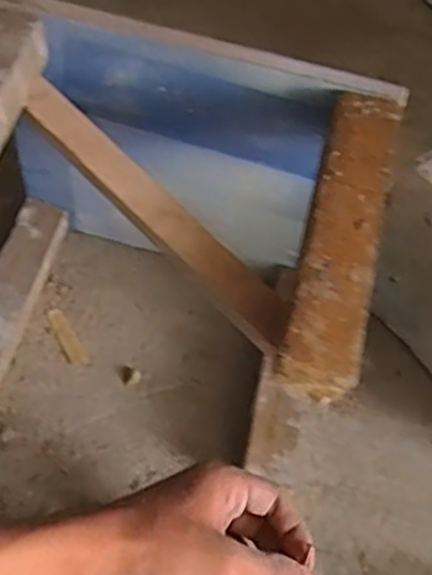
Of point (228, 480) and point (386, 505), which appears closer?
point (228, 480)

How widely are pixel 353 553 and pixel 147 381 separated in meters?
0.220

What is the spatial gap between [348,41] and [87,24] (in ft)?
1.588

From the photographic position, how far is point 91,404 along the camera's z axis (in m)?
0.635

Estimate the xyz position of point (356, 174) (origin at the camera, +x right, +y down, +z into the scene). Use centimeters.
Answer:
(8.6, -7.0, 43.7)

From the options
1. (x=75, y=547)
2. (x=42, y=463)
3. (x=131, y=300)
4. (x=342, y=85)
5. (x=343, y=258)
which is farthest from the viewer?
(x=131, y=300)

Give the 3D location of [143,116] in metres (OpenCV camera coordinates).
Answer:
(-0.056, -0.132, 0.539)

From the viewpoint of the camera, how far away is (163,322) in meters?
0.678

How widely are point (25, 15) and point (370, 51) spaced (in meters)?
0.520

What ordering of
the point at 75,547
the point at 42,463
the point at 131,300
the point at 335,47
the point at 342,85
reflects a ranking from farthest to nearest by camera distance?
the point at 335,47 → the point at 131,300 → the point at 42,463 → the point at 342,85 → the point at 75,547

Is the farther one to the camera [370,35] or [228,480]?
[370,35]

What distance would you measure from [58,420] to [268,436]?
0.596 ft

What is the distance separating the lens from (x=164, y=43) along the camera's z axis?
47.6 cm

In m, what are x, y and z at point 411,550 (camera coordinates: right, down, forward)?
(0.158, 0.212, 0.611)

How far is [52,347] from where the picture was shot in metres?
0.655

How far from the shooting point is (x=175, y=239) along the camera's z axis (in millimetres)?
449

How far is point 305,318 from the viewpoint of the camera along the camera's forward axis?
0.389 metres

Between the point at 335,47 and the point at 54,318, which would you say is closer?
the point at 54,318

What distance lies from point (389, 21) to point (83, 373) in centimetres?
58.9

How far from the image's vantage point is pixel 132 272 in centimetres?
70.6

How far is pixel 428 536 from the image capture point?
2.027ft

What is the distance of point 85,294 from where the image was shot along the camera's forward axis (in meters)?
0.686

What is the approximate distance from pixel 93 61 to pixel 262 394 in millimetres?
307
